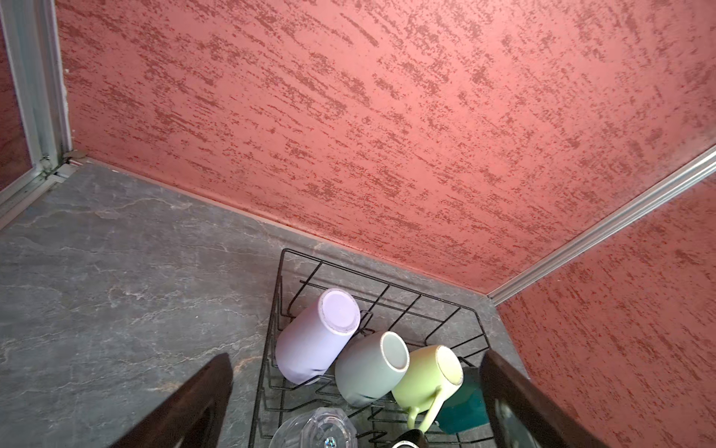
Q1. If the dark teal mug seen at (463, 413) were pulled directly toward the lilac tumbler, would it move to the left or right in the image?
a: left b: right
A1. a: left

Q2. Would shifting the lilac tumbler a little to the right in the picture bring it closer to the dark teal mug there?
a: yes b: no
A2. a: yes

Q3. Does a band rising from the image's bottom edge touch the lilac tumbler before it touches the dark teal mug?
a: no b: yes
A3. a: no

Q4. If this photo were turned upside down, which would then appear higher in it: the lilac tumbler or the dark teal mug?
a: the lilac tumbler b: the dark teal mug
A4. b: the dark teal mug

